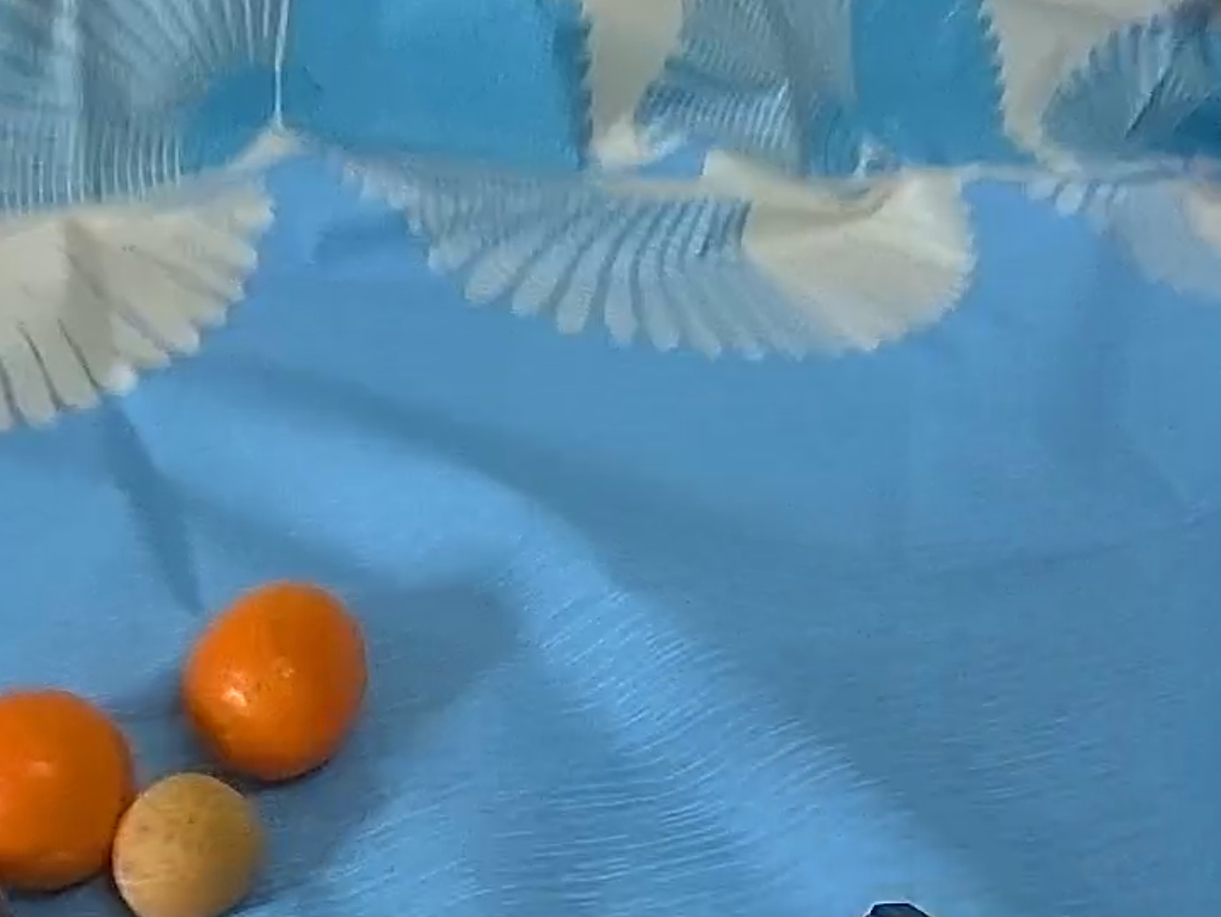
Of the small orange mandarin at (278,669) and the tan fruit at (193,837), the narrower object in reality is the tan fruit.
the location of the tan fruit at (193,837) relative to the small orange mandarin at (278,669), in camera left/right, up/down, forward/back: 1.2 centimeters to the left, 2.8 centimeters down and 2.6 centimeters back
